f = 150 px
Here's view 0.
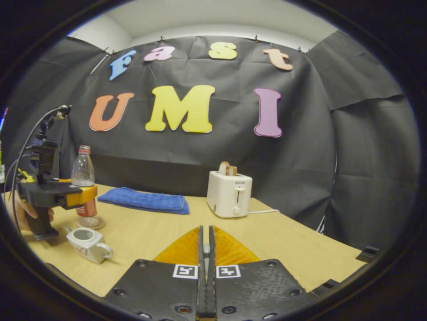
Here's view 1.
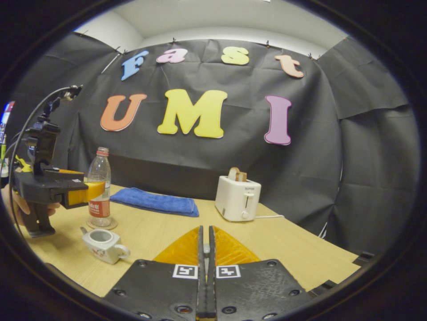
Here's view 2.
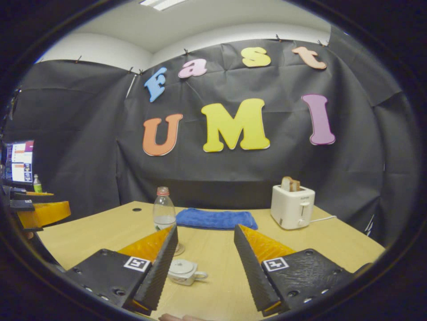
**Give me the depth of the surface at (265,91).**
Approximately 67.3 centimetres.

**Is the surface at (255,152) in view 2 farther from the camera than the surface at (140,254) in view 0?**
Yes.

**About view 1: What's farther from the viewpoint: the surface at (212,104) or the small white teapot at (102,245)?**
The surface at (212,104).

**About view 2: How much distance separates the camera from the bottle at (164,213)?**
Approximately 31.5 centimetres.

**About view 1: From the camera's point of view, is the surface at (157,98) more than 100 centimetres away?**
No.

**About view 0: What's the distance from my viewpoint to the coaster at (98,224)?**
Approximately 25.4 centimetres.

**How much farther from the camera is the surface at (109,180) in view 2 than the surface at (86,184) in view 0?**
66.3 centimetres.

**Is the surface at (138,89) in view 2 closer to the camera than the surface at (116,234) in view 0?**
No.

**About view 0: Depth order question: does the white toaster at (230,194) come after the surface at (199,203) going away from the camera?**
No.

